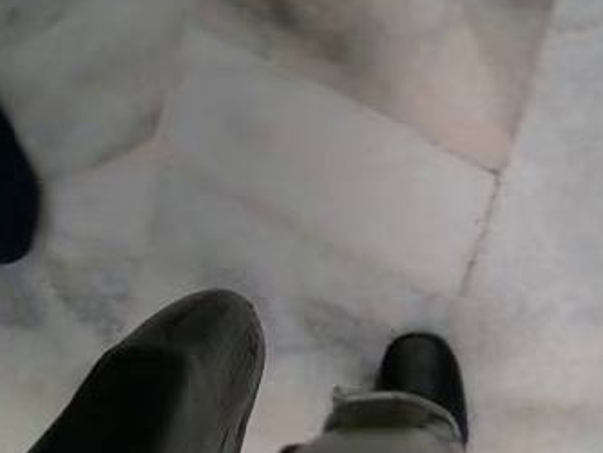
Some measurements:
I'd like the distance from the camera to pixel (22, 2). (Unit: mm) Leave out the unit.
703
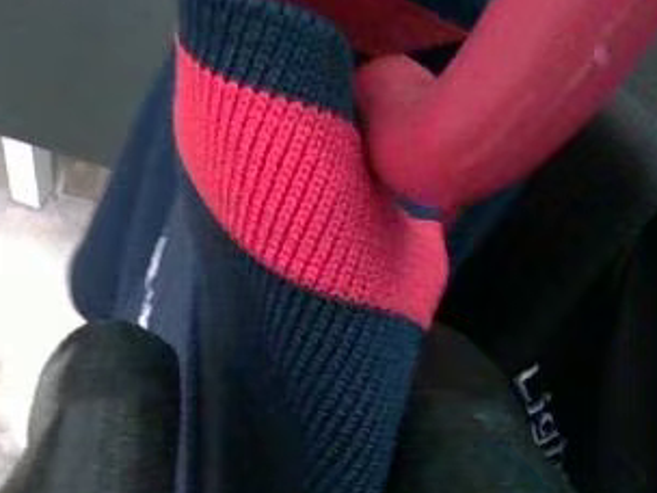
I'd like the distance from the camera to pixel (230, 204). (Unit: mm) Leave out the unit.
67
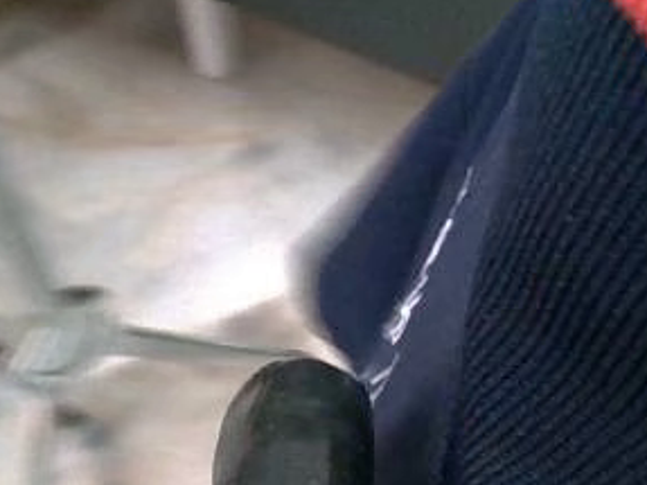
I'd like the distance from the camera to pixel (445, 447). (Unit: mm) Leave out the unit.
66
